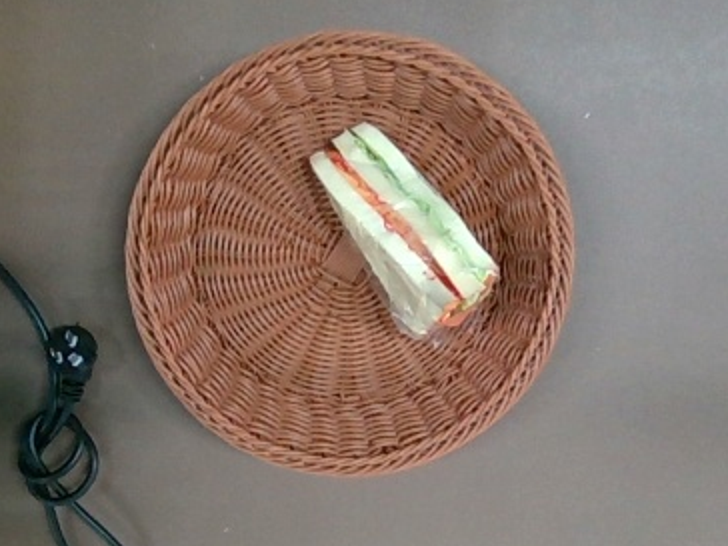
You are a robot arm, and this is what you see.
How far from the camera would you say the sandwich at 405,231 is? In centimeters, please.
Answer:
approx. 46.6 centimeters
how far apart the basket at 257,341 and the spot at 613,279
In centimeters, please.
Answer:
approx. 26.3 centimeters
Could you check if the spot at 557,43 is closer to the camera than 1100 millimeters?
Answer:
yep
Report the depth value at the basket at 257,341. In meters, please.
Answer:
approx. 0.557 meters
